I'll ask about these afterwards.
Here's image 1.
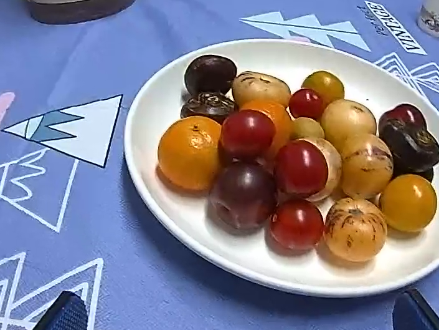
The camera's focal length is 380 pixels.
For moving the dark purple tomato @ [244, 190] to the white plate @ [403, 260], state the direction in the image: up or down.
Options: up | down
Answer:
down
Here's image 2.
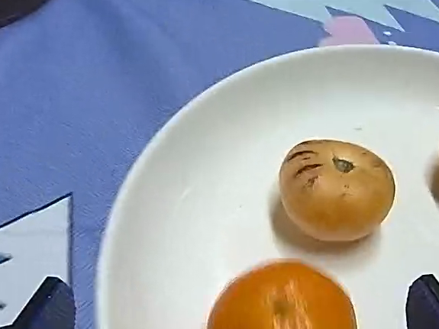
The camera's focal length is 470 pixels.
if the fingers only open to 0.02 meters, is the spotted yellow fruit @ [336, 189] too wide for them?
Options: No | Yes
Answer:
Yes
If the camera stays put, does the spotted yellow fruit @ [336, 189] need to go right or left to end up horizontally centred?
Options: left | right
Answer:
left
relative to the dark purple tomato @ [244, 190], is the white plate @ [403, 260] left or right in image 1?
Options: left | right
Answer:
right
